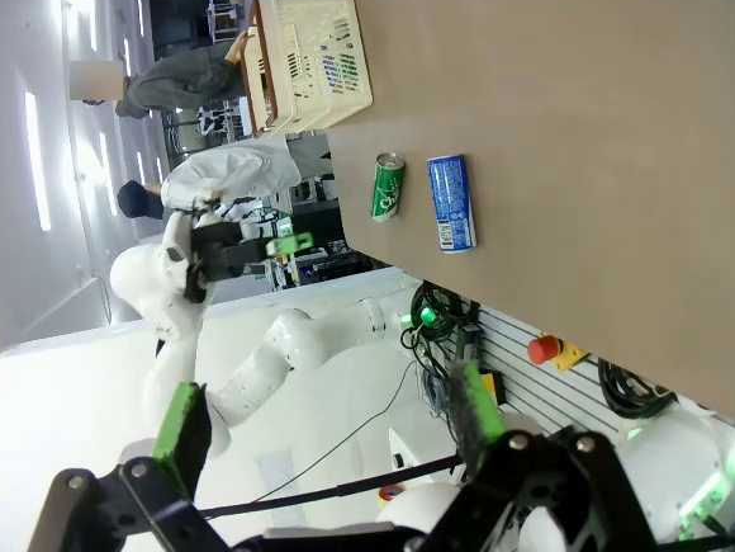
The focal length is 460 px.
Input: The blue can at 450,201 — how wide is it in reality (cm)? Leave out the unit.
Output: 5.2
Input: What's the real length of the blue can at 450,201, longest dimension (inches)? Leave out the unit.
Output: 5.2
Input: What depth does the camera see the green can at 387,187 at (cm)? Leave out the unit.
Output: 83.0
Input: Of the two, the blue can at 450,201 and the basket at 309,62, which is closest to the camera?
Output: blue can
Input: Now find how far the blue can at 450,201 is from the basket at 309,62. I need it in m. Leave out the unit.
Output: 0.435
